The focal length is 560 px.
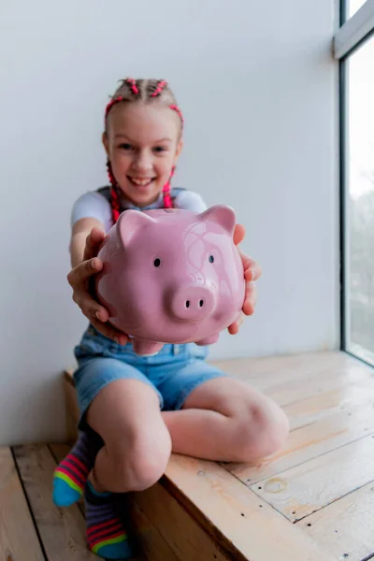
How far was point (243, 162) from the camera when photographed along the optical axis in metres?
1.42

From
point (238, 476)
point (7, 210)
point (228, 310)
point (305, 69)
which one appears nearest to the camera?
point (228, 310)

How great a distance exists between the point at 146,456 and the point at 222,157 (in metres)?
0.83

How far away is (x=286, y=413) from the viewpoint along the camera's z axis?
3.56 feet

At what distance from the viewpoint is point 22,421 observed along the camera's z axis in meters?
1.28

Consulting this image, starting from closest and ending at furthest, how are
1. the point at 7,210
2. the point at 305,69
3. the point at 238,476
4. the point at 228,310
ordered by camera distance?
the point at 228,310 → the point at 238,476 → the point at 7,210 → the point at 305,69

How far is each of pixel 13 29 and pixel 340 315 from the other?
1102 mm

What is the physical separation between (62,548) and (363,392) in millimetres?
673

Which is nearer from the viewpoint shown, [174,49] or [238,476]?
[238,476]

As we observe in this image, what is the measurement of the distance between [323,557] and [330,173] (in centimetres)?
110

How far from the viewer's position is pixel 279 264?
1492 mm

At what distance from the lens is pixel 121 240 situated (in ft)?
1.91

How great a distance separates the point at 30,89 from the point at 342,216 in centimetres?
88

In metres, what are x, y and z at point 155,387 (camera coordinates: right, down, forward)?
(-0.06, 0.19, 0.98)

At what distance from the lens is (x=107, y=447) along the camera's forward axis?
853mm

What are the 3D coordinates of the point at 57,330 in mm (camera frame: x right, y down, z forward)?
(-299, 116, 1287)

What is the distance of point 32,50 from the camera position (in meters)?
1.22

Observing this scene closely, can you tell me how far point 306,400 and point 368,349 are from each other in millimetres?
381

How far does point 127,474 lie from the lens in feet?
2.68

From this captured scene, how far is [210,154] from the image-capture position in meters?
1.39

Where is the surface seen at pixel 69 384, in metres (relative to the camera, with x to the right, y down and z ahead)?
(-0.26, 0.23, 1.22)

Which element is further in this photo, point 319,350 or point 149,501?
point 319,350

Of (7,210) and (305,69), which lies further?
(305,69)
